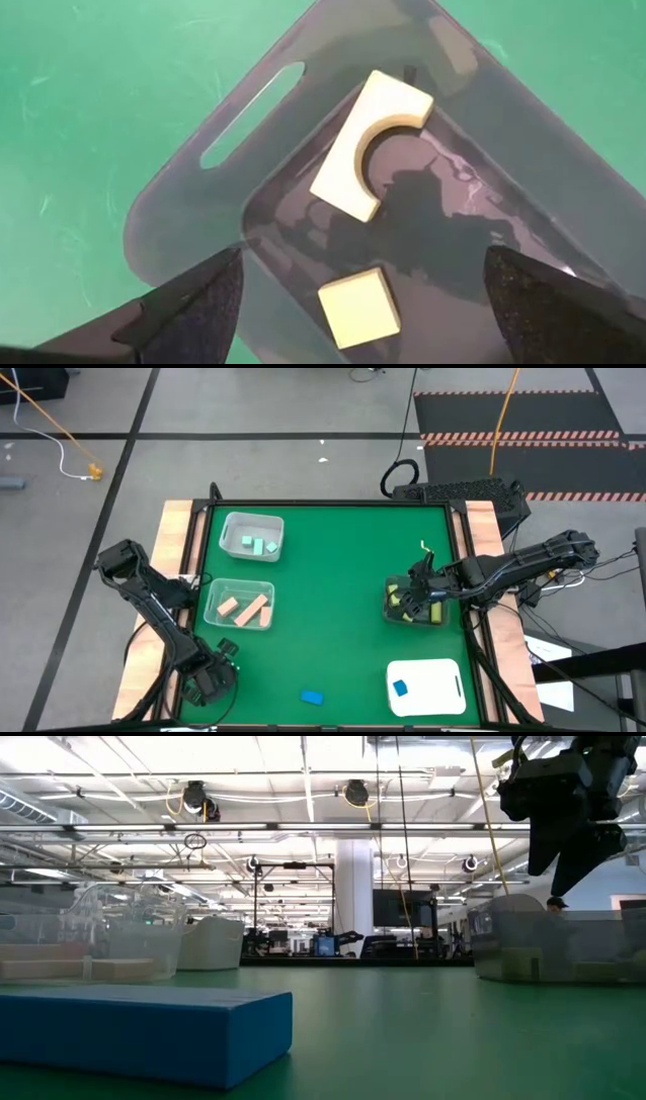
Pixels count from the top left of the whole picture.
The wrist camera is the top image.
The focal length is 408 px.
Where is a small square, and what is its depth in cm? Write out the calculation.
Location: (356, 310)
Edges: (326, 320), (391, 298)
Apparent size = √((391 - 326)² + (320 - 298)²) = 69 px
Real size ≈ 3.3 cm
Distance from the camera = focal length × real size / apparent size = 408 × 3.3 / 69 = 19.5 cm
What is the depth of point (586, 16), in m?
0.18
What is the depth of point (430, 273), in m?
0.20
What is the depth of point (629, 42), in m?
0.18
